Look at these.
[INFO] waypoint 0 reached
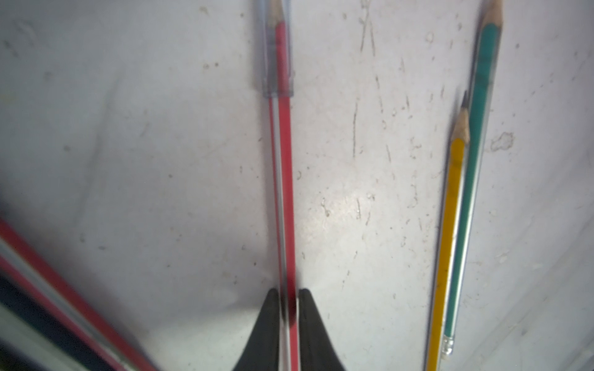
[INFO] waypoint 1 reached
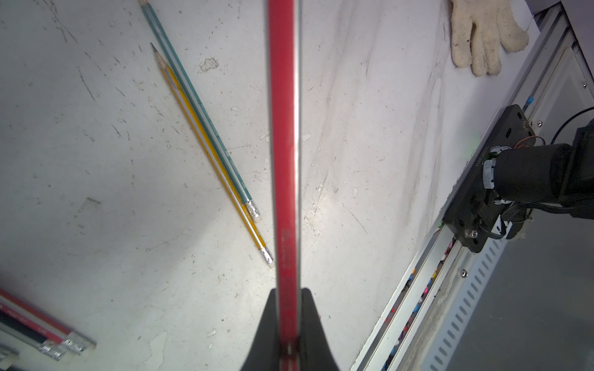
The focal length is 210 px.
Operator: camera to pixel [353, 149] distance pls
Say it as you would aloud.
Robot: eight inches
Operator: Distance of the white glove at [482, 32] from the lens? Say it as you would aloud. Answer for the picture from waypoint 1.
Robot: eleven inches
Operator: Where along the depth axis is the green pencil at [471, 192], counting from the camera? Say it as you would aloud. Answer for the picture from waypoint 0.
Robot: four inches
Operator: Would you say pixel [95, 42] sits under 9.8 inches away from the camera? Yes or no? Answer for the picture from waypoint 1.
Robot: yes
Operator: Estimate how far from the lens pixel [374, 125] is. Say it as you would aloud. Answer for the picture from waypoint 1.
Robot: nine inches
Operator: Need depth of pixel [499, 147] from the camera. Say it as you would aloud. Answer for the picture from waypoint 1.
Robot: eleven inches
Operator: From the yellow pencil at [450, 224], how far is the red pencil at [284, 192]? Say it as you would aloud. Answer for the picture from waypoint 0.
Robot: four inches
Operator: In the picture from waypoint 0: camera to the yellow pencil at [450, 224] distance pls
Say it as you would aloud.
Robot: four inches
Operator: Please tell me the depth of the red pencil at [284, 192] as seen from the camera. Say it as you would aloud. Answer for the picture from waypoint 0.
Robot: three inches
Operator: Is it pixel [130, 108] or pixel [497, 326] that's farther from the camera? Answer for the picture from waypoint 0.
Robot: pixel [497, 326]
